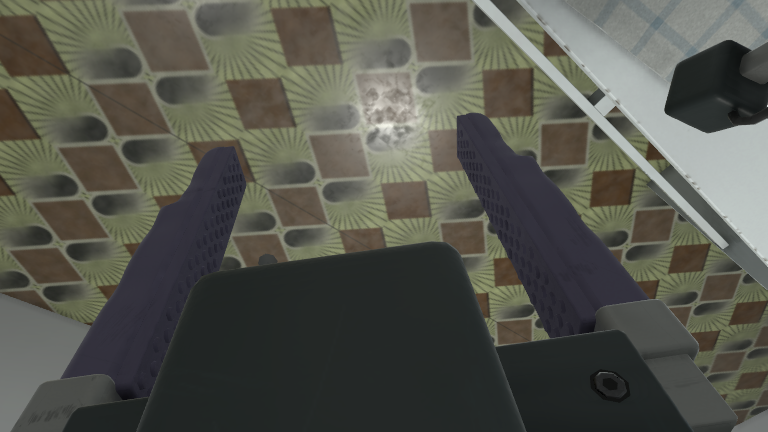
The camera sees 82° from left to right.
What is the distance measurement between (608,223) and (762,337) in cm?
124.3

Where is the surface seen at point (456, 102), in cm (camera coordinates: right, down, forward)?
(21.8, -34.2, 133.7)

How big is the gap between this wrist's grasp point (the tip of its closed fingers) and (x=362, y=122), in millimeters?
1208

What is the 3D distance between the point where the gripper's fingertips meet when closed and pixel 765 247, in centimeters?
55.7

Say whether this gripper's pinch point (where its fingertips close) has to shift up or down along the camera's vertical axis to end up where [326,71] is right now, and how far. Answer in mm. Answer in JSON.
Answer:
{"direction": "up", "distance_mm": 383}

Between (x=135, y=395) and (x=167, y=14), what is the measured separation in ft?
4.236

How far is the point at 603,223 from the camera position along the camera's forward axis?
1655mm

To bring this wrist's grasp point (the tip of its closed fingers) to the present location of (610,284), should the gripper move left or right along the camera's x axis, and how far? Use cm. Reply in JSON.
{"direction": "right", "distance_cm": 5.7}

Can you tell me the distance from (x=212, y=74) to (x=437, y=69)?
0.630 metres

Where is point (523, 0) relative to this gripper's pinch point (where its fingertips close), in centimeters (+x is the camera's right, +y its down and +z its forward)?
(11.7, -13.6, 16.4)

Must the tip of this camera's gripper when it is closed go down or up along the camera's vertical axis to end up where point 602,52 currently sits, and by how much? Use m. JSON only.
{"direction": "up", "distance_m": 0.107}

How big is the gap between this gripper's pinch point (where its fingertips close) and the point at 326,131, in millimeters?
1218

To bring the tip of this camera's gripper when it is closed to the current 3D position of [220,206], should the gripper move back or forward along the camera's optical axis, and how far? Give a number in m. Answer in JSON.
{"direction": "back", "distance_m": 0.031}

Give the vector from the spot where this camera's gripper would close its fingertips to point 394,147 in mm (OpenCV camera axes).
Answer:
(46, -192, 1235)

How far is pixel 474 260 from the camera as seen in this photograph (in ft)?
5.576

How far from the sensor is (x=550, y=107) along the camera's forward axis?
137.4 centimetres

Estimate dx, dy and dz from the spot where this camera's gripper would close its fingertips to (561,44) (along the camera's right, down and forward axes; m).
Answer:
(0.154, -0.112, 0.187)

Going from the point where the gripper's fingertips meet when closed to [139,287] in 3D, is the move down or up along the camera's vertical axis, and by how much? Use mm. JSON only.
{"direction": "down", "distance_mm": 40}

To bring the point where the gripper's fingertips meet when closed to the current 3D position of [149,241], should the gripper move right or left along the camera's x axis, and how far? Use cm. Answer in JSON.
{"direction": "left", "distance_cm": 4.7}

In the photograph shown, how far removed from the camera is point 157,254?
10.8 centimetres
